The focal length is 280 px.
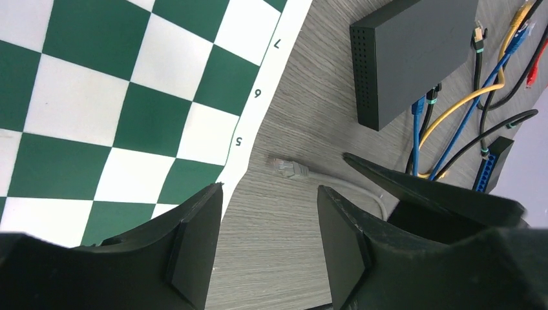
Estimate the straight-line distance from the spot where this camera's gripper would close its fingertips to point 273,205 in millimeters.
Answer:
115

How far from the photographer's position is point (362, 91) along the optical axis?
0.840 ft

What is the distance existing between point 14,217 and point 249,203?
0.492ft

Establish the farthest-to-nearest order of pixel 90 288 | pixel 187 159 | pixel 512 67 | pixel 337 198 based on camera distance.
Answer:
pixel 512 67, pixel 187 159, pixel 337 198, pixel 90 288

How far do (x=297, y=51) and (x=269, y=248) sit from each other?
0.190 metres

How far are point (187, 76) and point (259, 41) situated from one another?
0.054 m

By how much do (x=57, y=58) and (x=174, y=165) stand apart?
0.084 meters

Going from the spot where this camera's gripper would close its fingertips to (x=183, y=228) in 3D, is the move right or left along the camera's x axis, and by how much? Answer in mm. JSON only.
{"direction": "left", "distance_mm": 25}

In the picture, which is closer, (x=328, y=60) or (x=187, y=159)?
(x=187, y=159)

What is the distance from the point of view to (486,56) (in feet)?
1.346

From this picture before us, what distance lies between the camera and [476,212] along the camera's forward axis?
182 mm

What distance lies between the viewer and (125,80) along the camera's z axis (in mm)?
146

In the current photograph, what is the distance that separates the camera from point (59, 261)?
4.1cm

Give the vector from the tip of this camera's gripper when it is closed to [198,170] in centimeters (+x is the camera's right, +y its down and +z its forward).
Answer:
(-5.0, -0.8, 4.6)

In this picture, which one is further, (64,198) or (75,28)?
(64,198)

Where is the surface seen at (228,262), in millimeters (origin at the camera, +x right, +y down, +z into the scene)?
(-42, 98, 256)

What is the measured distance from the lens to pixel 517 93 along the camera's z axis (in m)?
0.578

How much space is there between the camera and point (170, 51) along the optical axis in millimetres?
154

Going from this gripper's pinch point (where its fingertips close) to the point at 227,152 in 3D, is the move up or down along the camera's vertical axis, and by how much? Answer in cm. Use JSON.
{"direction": "up", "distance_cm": 2.1}

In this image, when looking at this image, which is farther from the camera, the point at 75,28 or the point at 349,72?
the point at 349,72

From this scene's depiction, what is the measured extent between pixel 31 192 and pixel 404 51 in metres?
0.281

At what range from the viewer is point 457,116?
0.439 m

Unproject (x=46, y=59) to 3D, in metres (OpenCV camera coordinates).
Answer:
(-0.103, -0.043, 0.124)

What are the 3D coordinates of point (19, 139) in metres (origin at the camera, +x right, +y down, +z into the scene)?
(-0.120, -0.007, 0.130)

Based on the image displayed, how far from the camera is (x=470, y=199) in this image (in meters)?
0.188

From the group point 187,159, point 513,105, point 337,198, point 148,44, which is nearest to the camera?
point 337,198

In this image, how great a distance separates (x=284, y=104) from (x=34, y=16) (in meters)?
0.151
